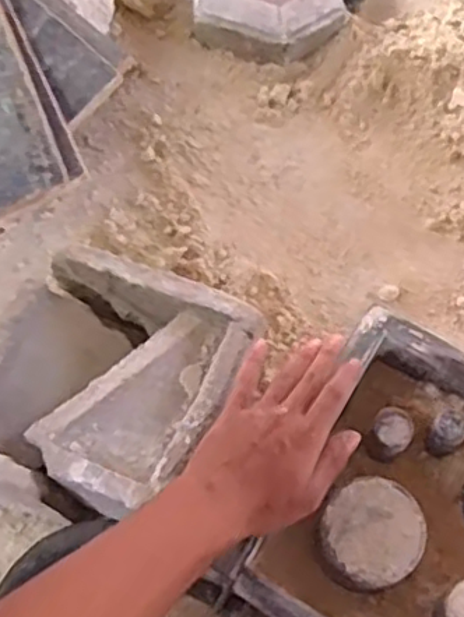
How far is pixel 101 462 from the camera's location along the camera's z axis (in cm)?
62.7

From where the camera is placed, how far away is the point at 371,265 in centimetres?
78.1

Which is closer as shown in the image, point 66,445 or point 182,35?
point 66,445

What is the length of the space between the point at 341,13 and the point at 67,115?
321 millimetres

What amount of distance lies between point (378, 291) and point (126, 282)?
0.815ft

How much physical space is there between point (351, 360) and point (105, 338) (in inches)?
9.00

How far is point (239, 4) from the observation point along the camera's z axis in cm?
87.2

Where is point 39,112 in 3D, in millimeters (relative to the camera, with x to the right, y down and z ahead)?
(-185, -190, 761)

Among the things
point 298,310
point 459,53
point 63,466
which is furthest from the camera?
point 459,53

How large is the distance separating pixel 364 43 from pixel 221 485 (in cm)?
56.0

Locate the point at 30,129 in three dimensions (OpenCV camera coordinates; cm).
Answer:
(-19.4, -17.4, 76.3)

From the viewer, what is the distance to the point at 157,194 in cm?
83.0

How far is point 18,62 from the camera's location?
77.9 cm

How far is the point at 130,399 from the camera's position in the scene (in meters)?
0.647

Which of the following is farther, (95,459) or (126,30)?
(126,30)

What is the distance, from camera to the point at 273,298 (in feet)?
2.540

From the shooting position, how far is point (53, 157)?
75.7 centimetres

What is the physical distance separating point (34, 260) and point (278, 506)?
1.299 ft

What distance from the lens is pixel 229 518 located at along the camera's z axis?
0.502 metres

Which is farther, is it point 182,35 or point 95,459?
point 182,35

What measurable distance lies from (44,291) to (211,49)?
384 mm

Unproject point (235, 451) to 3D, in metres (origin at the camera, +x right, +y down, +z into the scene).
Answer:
(0.003, 0.097, 0.535)

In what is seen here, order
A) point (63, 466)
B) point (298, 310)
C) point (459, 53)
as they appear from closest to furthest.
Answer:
point (63, 466) → point (298, 310) → point (459, 53)
